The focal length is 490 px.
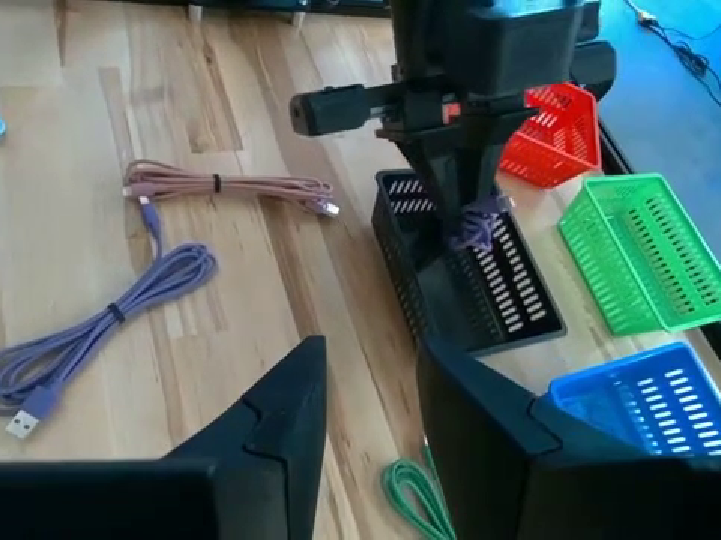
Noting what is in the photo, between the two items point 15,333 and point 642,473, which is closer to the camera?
point 642,473

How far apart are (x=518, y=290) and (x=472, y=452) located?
0.354 meters

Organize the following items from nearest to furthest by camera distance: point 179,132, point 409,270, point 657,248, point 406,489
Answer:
point 406,489 → point 409,270 → point 179,132 → point 657,248

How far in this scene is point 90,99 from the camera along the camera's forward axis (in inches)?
15.13

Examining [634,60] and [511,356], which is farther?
[634,60]

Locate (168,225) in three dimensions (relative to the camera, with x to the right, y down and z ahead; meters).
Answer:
(-0.145, -0.034, 0.359)

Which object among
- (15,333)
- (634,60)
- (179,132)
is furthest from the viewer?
(634,60)

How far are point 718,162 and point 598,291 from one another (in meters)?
2.567

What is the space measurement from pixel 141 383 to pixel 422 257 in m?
0.245

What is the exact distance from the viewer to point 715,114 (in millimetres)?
2685

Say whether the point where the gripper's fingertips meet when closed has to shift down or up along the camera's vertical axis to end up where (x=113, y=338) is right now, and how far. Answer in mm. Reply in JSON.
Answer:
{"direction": "down", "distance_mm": 26}

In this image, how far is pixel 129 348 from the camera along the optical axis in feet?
1.014

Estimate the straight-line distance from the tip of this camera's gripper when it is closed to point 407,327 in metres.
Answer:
0.285

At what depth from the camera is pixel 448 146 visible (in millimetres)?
285

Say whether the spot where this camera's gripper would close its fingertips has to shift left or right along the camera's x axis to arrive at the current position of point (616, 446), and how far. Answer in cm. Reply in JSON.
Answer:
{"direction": "right", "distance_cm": 2.8}

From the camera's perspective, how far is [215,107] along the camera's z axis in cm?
42.6

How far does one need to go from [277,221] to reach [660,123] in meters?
2.649

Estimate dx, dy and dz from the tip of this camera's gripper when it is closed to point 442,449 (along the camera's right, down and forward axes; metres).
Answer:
(0.011, 0.014, -0.021)

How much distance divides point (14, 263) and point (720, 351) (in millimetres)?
626

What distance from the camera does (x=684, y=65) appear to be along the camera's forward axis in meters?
2.837

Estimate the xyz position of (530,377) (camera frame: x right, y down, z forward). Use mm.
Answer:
(141, 89, 412)

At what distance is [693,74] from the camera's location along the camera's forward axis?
2.820 metres

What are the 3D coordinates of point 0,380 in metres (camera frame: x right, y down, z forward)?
(-0.211, 0.065, 0.270)

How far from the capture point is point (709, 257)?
473 millimetres

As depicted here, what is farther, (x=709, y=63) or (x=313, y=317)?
(x=709, y=63)

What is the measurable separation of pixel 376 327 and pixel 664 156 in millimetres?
2491

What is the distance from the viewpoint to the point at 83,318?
1.010ft
